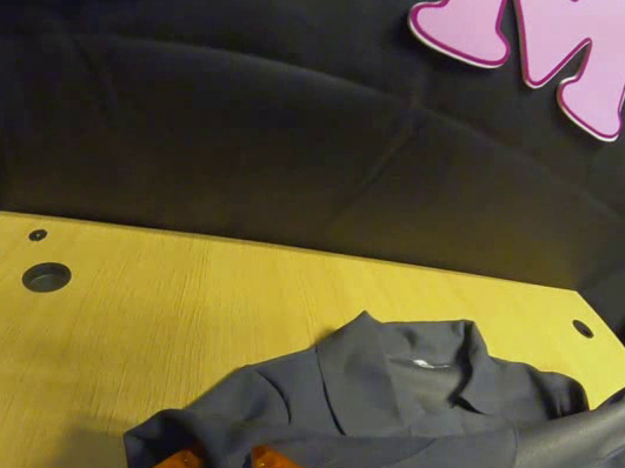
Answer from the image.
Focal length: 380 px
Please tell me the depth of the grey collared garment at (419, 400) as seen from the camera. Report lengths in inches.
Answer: 12 inches.
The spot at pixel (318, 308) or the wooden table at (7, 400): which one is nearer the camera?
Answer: The wooden table at (7, 400).
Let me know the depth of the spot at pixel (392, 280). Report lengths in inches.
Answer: 19 inches.
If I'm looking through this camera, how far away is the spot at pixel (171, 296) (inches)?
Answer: 14 inches.
